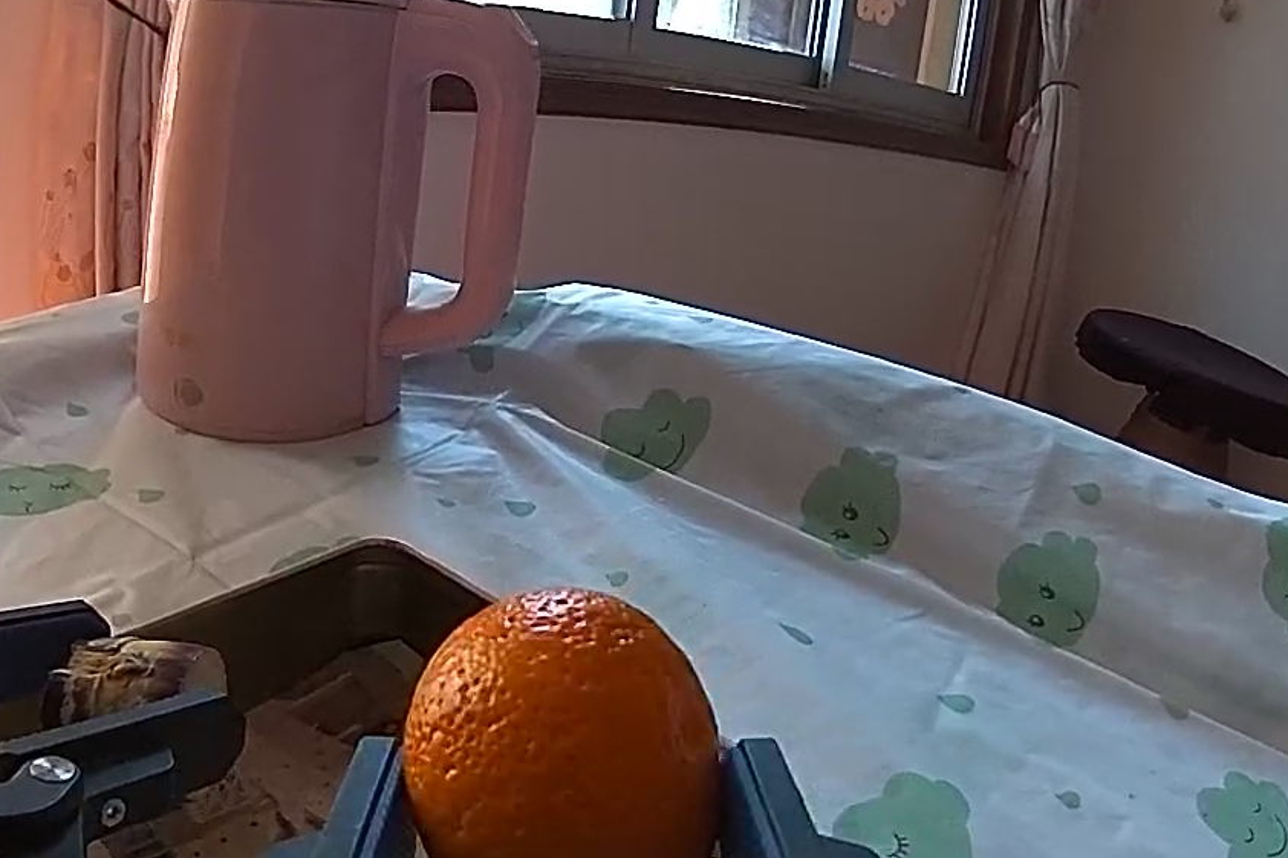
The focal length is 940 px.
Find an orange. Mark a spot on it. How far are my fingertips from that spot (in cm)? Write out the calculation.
Where the fingertips would meet: at (568, 779), depth: about 12.9 cm
Orange: at (562, 733), depth: about 10.1 cm
Forward = object depth - fingertip depth = 10.1 - 12.9 = -2.8 cm
Right of the fingertips: about -0.1 cm
Down from the fingertips: about -1.3 cm
Total distance = sqrt(forward^2 + right^2 + down^2) = sqrt((-2.8)^2 + (-0.1)^2 + (-1.3)^2) = 3.1 cm
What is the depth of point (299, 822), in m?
0.228
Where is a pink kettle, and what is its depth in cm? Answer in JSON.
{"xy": [282, 325], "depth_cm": 40.3}
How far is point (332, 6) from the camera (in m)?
0.339
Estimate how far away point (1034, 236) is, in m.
1.998
